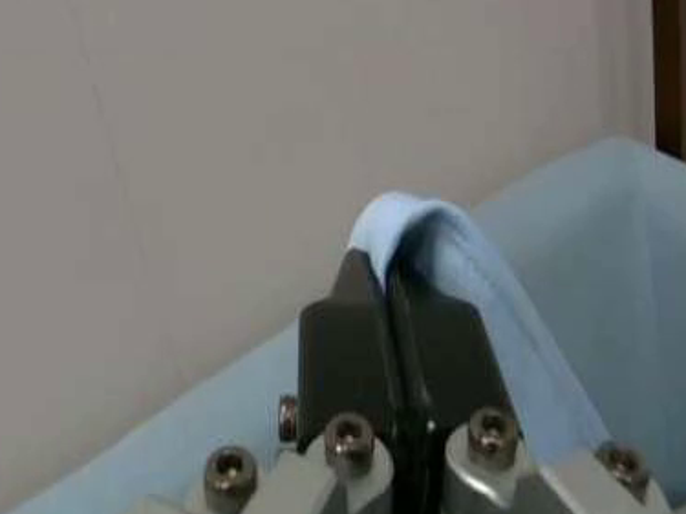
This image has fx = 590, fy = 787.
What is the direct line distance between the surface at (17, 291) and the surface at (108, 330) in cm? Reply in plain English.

Best guess: 8.8 cm.

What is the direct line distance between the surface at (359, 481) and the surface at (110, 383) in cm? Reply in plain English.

Best guess: 53.9 cm.

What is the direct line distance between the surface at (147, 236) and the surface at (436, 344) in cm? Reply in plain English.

Best guess: 50.4 cm.

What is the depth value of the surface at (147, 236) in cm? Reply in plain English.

Around 57.7 cm.

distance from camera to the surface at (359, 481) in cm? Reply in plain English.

Maybe 9.4 cm.

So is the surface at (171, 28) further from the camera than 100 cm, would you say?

no

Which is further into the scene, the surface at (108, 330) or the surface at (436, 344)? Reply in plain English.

The surface at (108, 330) is further away.

